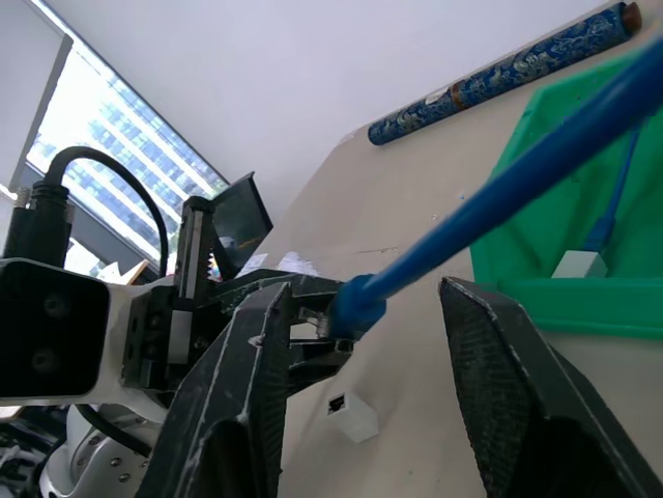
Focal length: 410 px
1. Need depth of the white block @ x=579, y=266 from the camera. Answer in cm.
22.7
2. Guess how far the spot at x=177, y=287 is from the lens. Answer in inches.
6.8
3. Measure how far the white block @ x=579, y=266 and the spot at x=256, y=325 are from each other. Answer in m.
0.216
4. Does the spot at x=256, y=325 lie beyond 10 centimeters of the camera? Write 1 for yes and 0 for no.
0
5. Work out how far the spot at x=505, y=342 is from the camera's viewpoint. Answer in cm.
6.8
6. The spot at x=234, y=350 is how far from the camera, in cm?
6.9
